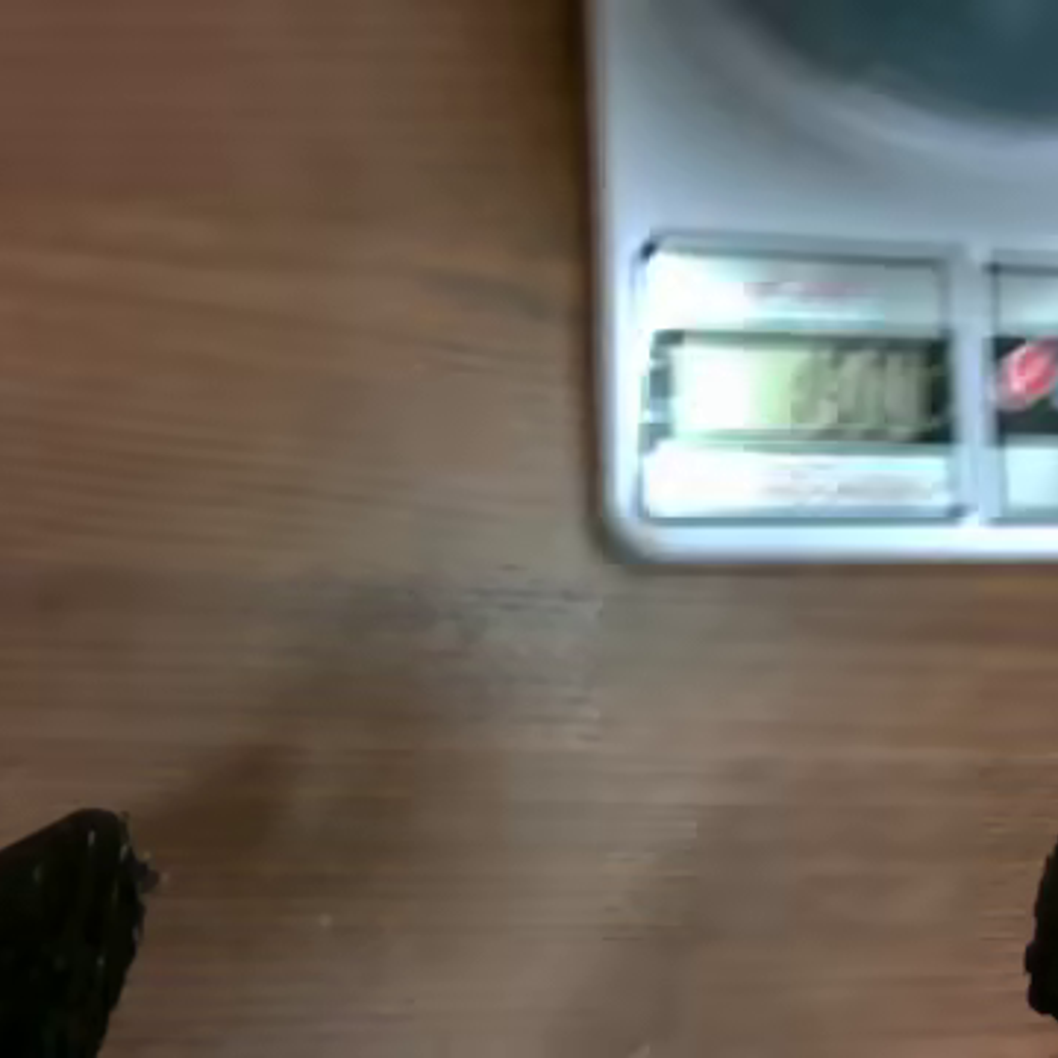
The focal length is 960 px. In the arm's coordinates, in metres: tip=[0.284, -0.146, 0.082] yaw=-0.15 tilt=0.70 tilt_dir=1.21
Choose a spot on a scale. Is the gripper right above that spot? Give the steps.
Scale: pixel (944, 354)
Going straight down, the gripper lands at: (517, 812)
Error right in the image ~ 0.082 m
Error up in the image ~ 0.092 m
Image right, in the arm's axes = (cos(yaw), sin(yaw)) = (cos(-0.15), sin(-0.15)) = (0.989, -0.149)
Image up, in the arm's axes = (-sin(yaw), cos(yaw)) = (0.149, 0.989)
Move = error right * image right + error up * image up = 0.082 * (0.989, -0.149) + 0.092 * (0.149, 0.989) = (0.095, 0.079) m
Target = tip + move = (0.284, -0.146) + (0.095, 0.079) = (0.379, -0.067) m
Distance to move = sqrt(0.095**2 + 0.079**2) = 0.124 m
Lined up (within 0.02 m)? 0.124 >= 0.02, so no
